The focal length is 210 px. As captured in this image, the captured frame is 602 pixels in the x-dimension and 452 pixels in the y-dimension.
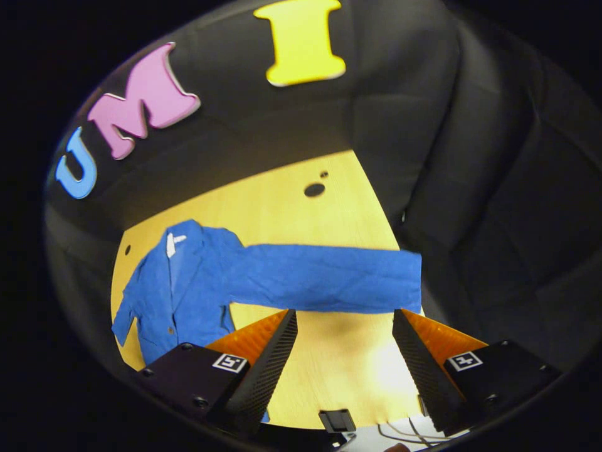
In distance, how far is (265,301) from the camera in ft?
1.103

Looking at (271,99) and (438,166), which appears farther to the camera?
(438,166)

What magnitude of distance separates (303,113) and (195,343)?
59.9 centimetres

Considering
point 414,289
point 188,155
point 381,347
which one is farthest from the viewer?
point 188,155

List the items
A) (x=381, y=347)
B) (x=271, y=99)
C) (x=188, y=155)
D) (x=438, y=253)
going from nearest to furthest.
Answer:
(x=381, y=347), (x=271, y=99), (x=188, y=155), (x=438, y=253)

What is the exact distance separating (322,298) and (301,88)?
0.471m

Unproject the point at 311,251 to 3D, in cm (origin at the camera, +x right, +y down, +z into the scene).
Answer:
(2.0, 5.4, 37.0)

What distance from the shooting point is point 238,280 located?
373 millimetres

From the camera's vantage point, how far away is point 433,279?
2.701 ft

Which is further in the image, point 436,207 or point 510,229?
point 436,207

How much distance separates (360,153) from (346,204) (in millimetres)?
220

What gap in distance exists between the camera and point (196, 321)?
1.074 ft

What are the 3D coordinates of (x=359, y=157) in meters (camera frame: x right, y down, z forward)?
(0.164, -0.231, 0.538)

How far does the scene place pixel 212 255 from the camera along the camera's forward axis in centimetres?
42.0

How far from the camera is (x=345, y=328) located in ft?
0.872

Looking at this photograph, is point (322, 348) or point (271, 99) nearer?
point (322, 348)

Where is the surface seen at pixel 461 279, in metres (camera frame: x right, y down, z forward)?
(0.645, 0.252, 0.596)

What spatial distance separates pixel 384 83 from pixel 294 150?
1.010ft

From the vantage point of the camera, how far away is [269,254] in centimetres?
39.0

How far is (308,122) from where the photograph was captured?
16.69 inches

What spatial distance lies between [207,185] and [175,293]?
0.378 meters

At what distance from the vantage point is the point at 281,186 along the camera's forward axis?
1.693 feet

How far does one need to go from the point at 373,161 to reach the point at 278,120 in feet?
1.043
